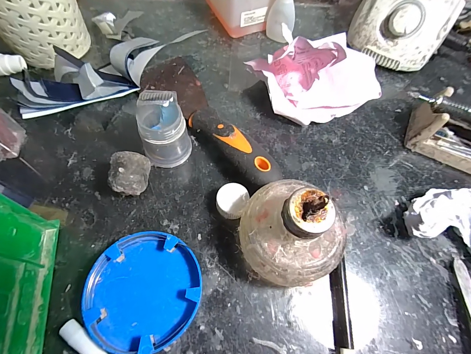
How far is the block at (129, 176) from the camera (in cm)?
21.6
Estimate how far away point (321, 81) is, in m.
0.23
